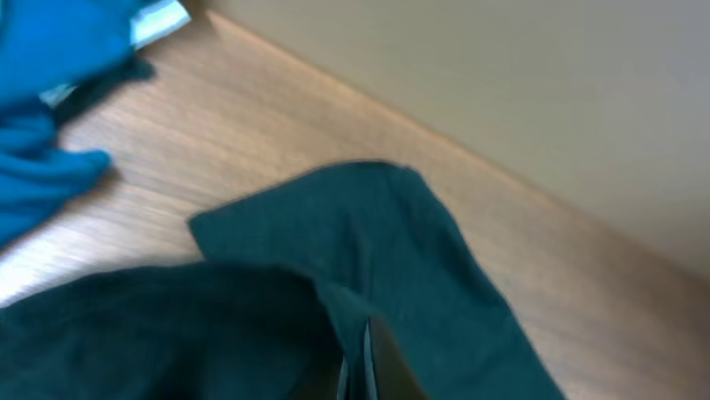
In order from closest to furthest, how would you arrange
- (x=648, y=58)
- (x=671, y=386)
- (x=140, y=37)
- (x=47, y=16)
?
(x=47, y=16) → (x=140, y=37) → (x=648, y=58) → (x=671, y=386)

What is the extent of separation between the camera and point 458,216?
48.9 centimetres

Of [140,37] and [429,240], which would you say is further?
[429,240]

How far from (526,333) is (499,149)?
255 millimetres

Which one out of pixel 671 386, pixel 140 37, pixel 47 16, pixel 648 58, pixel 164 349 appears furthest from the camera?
pixel 671 386

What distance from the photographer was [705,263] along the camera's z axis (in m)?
0.709

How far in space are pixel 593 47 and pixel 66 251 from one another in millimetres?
513

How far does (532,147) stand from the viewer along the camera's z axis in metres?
0.531

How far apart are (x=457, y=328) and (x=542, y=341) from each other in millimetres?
139

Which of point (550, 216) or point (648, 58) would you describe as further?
point (550, 216)

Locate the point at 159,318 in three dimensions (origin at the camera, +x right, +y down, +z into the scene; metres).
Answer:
(-0.145, 0.088, 0.281)

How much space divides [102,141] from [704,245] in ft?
3.025

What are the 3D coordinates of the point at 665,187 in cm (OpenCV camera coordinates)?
(46.8, -1.8, 55.3)

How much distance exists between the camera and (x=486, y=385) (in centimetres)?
38.9

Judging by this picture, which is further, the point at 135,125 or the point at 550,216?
the point at 550,216

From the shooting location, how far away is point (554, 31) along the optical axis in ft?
1.260

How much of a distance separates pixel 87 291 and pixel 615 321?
657 mm

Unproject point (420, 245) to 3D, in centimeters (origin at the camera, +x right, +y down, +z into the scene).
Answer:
(7.5, 5.3, 43.2)

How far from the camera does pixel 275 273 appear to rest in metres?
0.337

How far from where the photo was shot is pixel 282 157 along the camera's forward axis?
1.308 ft

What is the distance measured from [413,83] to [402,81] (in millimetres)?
13

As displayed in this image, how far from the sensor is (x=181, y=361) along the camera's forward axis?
278 millimetres

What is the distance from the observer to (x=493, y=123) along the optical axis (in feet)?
1.666
